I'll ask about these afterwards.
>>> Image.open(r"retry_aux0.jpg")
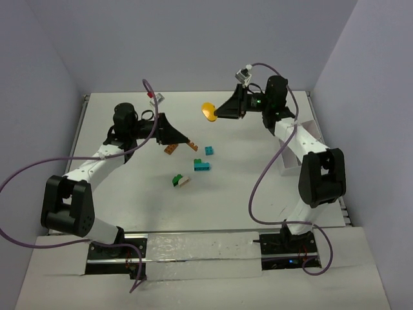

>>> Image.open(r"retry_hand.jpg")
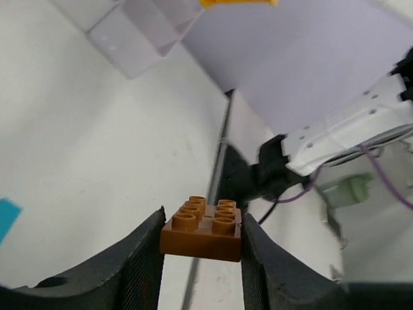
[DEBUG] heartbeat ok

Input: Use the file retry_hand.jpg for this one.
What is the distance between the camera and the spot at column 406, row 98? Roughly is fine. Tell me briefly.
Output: Looks like 427 mm.
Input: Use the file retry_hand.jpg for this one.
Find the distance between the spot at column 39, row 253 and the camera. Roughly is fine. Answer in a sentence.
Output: The spot at column 39, row 253 sits about 334 mm away.
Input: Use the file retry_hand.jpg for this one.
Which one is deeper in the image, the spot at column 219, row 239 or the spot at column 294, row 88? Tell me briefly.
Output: The spot at column 294, row 88, I'd say.
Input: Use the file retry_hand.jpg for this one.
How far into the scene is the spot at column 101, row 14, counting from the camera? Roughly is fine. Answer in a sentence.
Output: The camera is 483 mm from the spot at column 101, row 14.
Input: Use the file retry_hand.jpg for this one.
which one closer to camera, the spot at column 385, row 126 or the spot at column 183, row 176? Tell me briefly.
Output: the spot at column 385, row 126
